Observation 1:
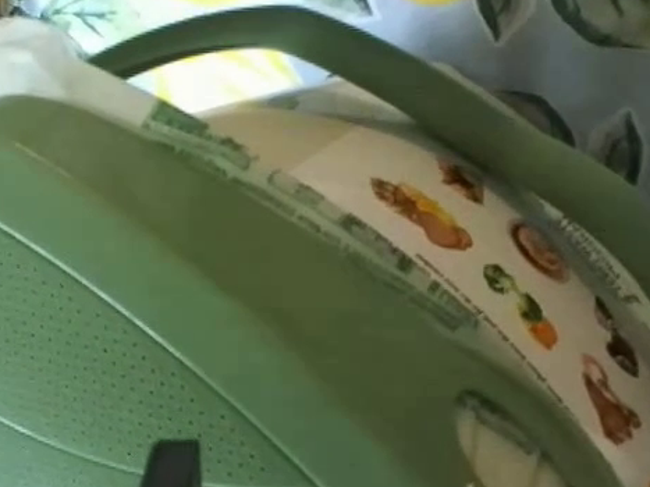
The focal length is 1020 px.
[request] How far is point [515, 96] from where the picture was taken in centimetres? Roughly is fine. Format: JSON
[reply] {"result_cm": 36}
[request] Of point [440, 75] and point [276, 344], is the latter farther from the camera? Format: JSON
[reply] {"result": false}
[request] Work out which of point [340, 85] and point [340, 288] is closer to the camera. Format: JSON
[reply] {"result": "point [340, 288]"}
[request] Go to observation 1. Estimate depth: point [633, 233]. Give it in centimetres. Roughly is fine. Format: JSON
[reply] {"result_cm": 28}
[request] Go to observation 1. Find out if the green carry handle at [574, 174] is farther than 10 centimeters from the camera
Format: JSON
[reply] {"result": true}
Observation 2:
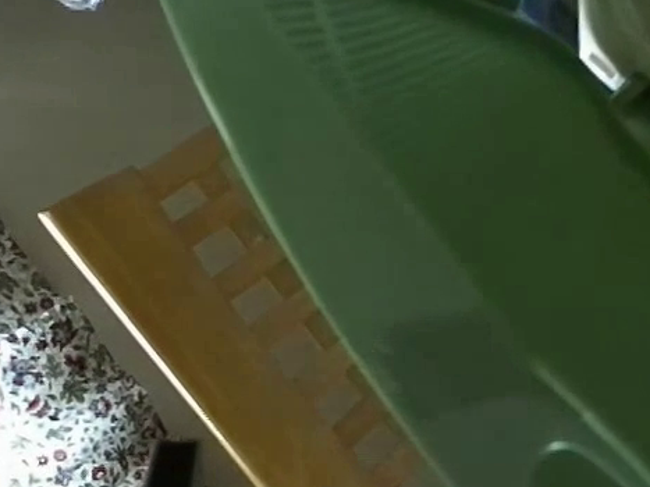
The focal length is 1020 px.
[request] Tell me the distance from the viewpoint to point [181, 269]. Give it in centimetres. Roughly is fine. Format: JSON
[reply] {"result_cm": 95}
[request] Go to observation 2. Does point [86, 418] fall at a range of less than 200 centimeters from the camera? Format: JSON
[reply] {"result": true}
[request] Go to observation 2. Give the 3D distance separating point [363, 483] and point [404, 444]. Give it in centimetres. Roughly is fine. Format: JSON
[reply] {"result_cm": 6}
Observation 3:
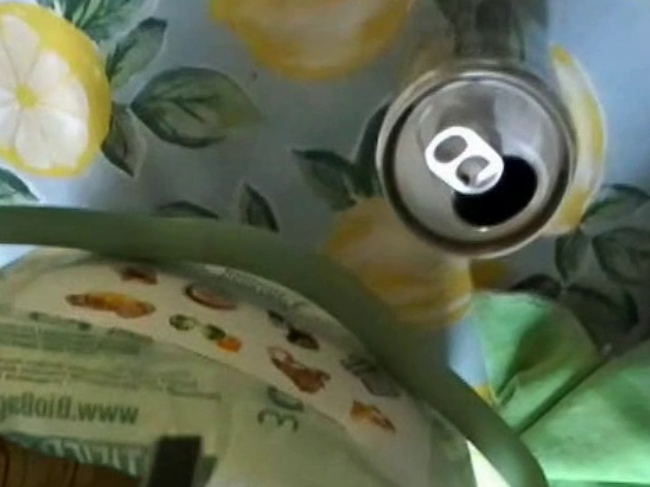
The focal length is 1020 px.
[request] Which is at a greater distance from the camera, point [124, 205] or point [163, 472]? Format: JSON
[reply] {"result": "point [124, 205]"}
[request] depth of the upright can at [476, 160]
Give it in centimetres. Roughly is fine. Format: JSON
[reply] {"result_cm": 28}
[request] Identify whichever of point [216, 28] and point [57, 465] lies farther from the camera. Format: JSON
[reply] {"result": "point [216, 28]"}
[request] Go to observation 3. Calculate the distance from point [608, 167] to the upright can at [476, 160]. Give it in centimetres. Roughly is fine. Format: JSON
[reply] {"result_cm": 16}
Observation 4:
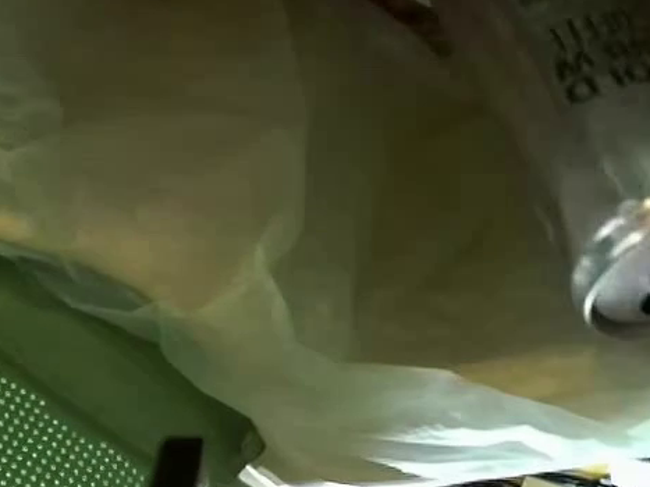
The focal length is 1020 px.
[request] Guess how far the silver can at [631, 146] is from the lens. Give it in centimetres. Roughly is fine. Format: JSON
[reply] {"result_cm": 28}
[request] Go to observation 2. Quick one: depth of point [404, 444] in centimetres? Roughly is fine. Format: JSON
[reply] {"result_cm": 102}
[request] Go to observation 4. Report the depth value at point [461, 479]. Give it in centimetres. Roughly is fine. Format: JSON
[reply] {"result_cm": 32}
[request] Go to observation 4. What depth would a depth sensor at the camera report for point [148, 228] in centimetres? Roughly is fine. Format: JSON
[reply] {"result_cm": 31}
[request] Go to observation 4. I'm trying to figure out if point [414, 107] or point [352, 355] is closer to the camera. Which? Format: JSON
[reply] {"result": "point [352, 355]"}
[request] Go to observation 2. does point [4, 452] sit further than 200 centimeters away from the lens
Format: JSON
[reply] {"result": false}
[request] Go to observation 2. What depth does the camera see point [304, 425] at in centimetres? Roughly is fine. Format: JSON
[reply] {"result_cm": 98}
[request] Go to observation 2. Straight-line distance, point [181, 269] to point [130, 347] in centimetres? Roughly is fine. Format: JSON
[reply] {"result_cm": 58}
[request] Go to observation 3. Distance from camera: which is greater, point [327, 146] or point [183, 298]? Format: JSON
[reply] {"result": "point [327, 146]"}
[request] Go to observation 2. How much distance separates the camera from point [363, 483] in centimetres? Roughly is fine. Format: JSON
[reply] {"result_cm": 99}
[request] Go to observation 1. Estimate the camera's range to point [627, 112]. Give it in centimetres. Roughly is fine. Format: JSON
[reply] {"result_cm": 35}
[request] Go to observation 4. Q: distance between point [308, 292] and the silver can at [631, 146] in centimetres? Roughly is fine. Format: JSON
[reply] {"result_cm": 10}
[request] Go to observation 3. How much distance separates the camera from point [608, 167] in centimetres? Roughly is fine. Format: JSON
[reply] {"result_cm": 43}
